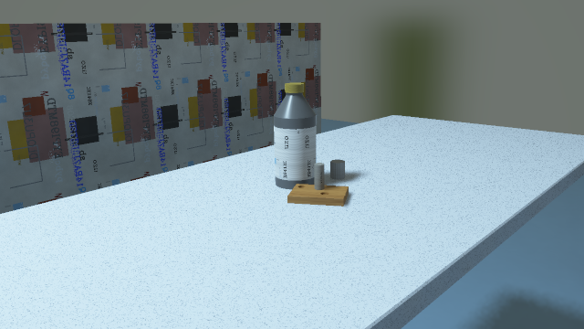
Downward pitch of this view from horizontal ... 15 degrees
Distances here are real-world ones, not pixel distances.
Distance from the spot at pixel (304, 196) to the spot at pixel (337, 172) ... 13 cm
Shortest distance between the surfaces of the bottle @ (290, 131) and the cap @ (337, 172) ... 3 cm
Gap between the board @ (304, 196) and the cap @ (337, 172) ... 7 cm
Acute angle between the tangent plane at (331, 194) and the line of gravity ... 88 degrees
